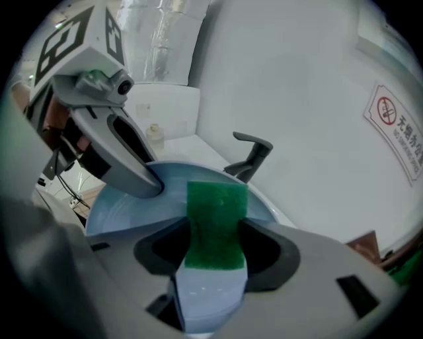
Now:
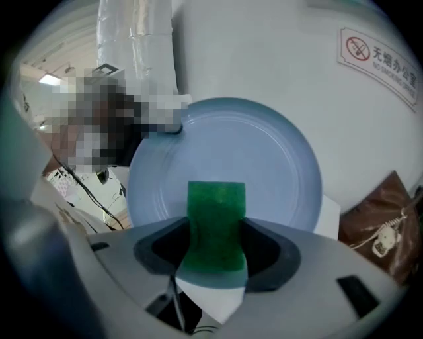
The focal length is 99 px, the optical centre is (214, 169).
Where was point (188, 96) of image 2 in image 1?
[198, 92]
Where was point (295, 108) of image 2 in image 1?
[306, 146]
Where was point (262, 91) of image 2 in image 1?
[278, 114]
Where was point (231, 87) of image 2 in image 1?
[247, 97]
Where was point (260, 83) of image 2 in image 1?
[279, 105]
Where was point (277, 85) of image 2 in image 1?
[296, 115]
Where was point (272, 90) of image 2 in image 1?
[290, 118]
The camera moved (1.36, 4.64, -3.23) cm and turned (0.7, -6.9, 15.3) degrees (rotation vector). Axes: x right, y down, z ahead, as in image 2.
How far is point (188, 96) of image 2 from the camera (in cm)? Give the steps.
Match in image 1: (198, 92)
Lens distortion: too large to triangulate
Estimated depth ≈ 44.6 cm
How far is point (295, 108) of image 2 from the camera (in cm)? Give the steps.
Match in image 1: (306, 146)
Lens distortion: too large to triangulate
Estimated depth ≈ 21.0 cm
